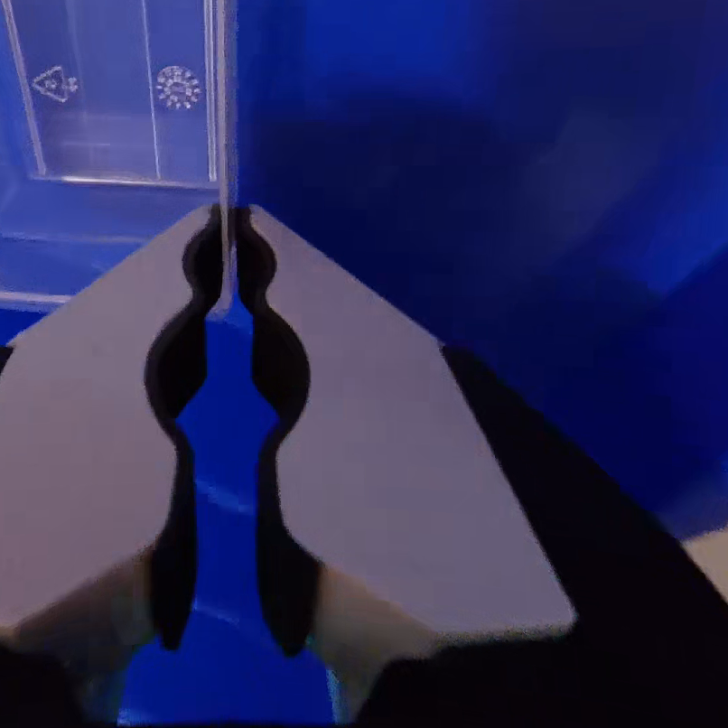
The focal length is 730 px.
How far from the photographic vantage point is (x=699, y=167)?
0.16 m

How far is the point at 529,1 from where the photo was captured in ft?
0.45

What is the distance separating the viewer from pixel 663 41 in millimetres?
141

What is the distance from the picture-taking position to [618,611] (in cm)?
7.4

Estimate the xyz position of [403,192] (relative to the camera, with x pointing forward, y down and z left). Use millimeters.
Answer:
(170, -41, -7)

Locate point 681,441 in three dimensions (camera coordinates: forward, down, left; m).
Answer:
(0.173, 0.014, -0.063)

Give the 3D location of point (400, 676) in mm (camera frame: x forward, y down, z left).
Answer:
(65, 25, -2)

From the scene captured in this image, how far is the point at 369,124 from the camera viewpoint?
156 millimetres

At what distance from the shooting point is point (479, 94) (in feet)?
0.49

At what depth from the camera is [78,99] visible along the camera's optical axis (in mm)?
147

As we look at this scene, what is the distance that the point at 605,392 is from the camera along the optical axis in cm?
19.6

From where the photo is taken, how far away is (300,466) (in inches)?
3.21
